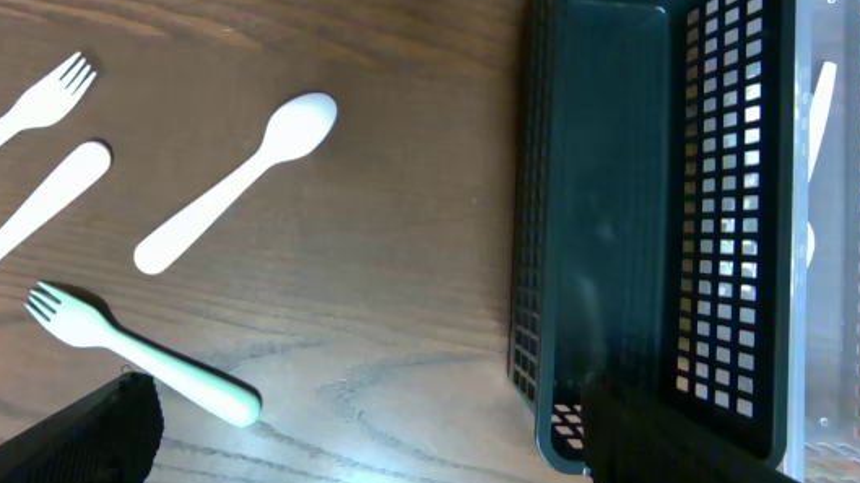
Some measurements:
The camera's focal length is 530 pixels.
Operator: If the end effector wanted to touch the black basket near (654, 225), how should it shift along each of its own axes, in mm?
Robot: right 194 millimeters, down 87 millimeters and forward 240 millimeters
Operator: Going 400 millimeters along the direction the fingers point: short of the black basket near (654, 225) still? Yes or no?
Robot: no
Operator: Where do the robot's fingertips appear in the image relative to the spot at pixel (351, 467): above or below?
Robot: above
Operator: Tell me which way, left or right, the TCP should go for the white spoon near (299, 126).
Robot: left
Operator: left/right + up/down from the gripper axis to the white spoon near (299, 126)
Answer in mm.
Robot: left 40 millimeters and down 24 millimeters
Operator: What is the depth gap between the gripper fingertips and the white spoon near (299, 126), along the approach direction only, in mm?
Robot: 253 millimeters
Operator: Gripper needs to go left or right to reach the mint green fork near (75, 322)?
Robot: left
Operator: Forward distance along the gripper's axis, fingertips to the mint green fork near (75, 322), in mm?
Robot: 186 millimeters
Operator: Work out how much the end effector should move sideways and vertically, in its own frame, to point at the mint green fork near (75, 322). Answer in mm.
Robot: left 174 millimeters and down 126 millimeters
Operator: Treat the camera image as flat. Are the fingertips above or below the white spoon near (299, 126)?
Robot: below
